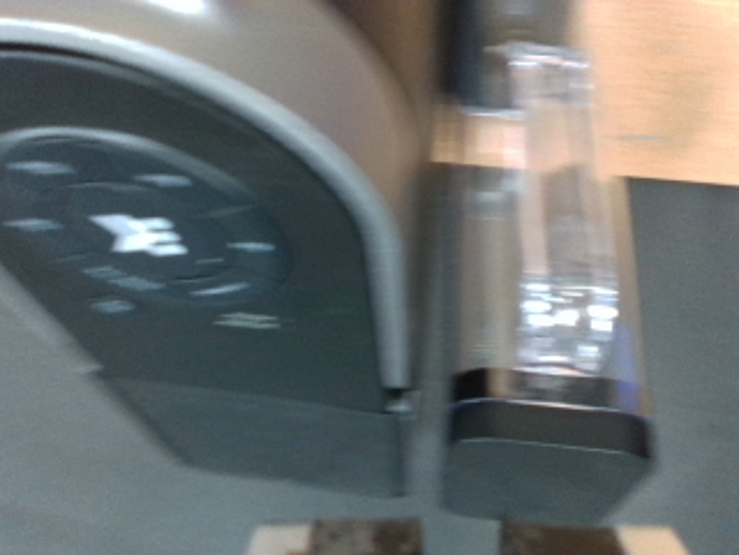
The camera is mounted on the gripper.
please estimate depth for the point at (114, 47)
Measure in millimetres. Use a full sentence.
The point at (114, 47) has a depth from the camera of 118 mm.
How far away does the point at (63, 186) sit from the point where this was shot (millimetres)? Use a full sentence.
The distance between the camera and the point at (63, 186) comes out to 154 mm.
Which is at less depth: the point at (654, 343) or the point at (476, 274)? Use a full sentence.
Weighing the point at (654, 343) against the point at (476, 274) for camera distance, the nearer is the point at (476, 274).
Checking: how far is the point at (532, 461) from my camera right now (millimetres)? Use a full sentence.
In this image, the depth of the point at (532, 461) is roughly 269 mm.
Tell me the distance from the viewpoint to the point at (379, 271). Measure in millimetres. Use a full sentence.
The point at (379, 271) lies at roughly 170 mm from the camera.
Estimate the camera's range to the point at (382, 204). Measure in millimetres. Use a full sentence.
In this image, the depth of the point at (382, 204) is roughly 151 mm.
